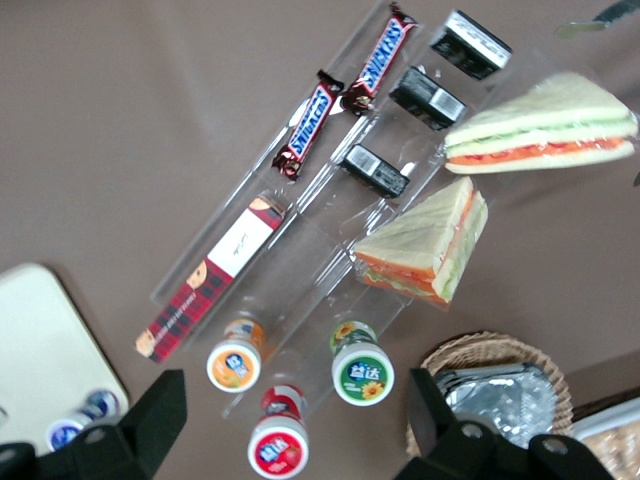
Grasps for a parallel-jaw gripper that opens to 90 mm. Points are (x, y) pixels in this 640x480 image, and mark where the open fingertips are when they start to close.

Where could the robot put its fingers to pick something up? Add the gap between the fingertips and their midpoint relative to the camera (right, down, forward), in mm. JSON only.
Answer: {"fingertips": [[357, 192], [383, 152]], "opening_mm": 53, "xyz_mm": [52, -77, 437]}

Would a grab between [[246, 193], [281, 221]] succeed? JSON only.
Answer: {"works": false, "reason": "off_balance"}

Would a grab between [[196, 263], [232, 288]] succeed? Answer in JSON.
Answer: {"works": true}

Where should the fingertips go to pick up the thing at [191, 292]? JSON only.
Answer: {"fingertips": [[197, 258], [230, 293]]}

